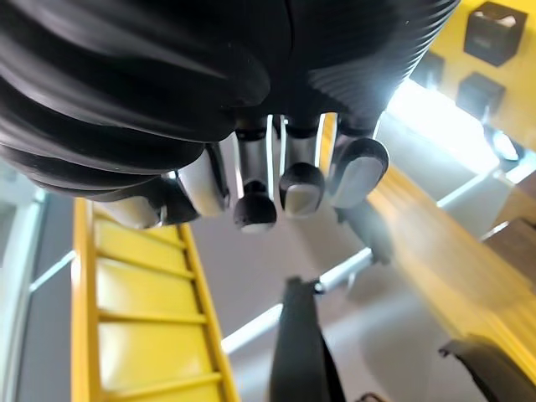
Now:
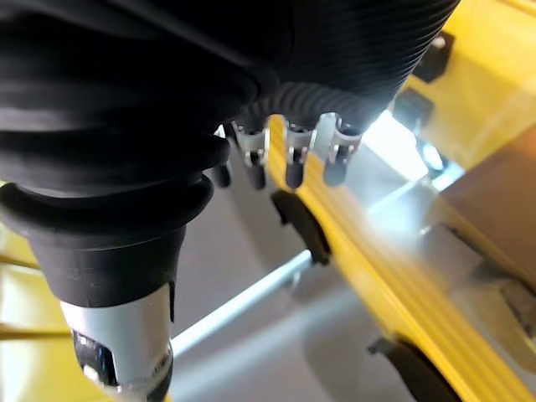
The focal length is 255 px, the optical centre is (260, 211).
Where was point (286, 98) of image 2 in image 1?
on the gripper
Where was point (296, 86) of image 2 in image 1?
on the gripper
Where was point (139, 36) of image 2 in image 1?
on the gripper
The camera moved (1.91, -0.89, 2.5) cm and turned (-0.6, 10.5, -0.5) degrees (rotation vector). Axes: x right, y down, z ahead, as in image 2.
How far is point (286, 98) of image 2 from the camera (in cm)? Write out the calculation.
Same point in image 1: it moves with the camera, so can't triangulate
Depth ≈ 8.5 cm
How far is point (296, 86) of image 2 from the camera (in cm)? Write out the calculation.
Same point in image 1: it moves with the camera, so can't triangulate
Depth ≈ 7.9 cm
